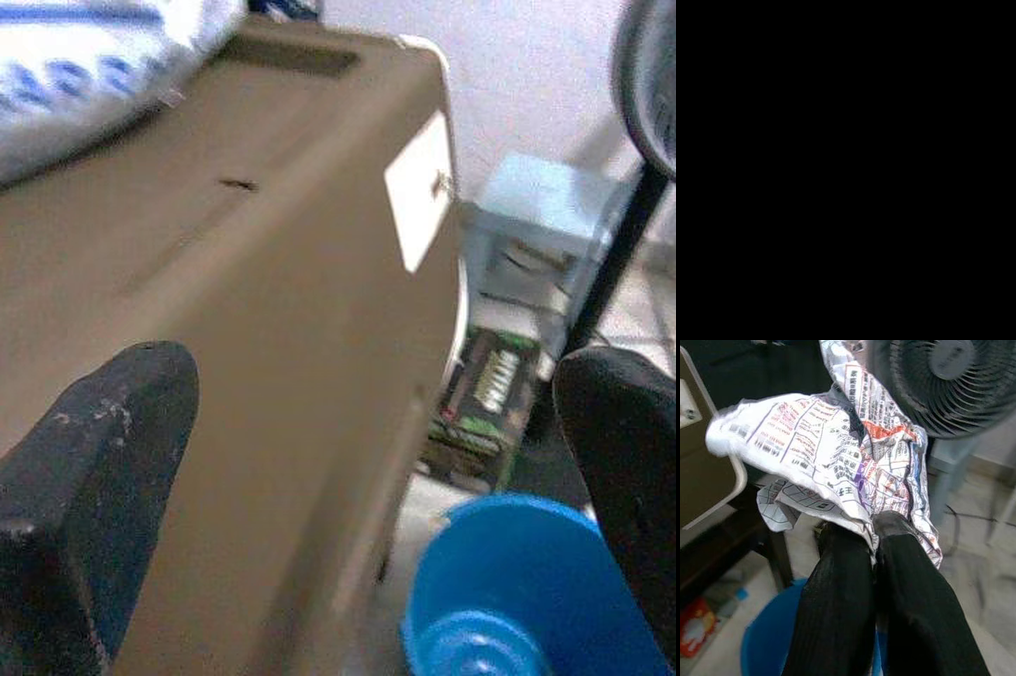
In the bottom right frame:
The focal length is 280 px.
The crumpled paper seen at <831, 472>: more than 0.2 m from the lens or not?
No

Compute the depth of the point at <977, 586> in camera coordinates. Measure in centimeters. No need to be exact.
89 cm

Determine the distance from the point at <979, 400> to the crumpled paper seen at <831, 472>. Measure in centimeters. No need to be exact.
45 cm

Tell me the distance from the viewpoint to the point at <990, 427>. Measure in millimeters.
450 mm

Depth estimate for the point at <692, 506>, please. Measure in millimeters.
364 mm

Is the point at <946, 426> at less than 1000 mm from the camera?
Yes

